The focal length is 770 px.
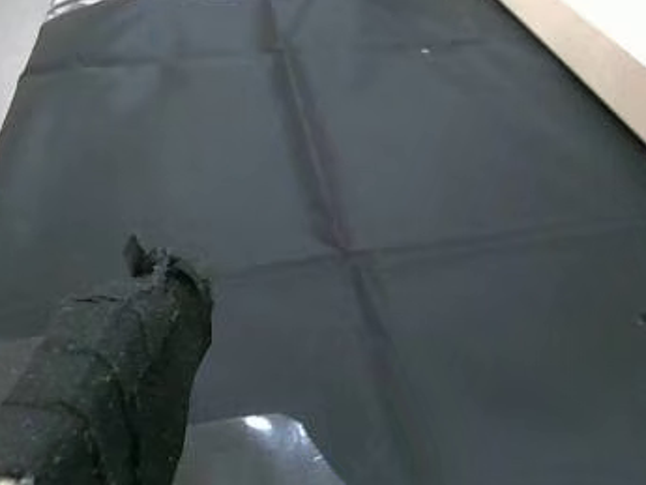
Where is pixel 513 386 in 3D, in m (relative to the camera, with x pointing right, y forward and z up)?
(0.061, 0.244, -0.046)

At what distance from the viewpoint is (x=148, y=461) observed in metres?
0.084

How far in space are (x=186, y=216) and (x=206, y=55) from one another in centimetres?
17.2

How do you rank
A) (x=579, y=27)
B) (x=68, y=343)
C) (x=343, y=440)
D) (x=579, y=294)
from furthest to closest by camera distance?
(x=579, y=27), (x=579, y=294), (x=343, y=440), (x=68, y=343)

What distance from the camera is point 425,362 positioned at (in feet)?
0.836

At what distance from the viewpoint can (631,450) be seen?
0.729ft

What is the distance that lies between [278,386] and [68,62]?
0.301m

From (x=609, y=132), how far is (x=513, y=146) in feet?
0.176

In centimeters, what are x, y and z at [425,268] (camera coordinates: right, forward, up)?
(4.0, 29.4, -1.0)

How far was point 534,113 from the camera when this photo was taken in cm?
39.4

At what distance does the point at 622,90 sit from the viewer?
380mm

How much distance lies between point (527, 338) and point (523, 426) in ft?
0.128

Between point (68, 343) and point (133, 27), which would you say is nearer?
point (68, 343)

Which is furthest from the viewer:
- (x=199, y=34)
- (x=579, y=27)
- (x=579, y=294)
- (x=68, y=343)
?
(x=199, y=34)

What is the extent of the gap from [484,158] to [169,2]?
0.292m

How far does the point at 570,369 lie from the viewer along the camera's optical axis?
0.815 ft

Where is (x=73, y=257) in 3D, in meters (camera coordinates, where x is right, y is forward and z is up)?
(-0.096, 0.310, -0.006)

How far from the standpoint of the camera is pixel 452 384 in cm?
24.6

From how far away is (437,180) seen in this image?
0.344m

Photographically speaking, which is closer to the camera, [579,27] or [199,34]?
[579,27]

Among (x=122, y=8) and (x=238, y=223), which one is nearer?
(x=238, y=223)

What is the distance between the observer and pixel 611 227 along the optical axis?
0.309m

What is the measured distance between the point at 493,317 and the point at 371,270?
51mm
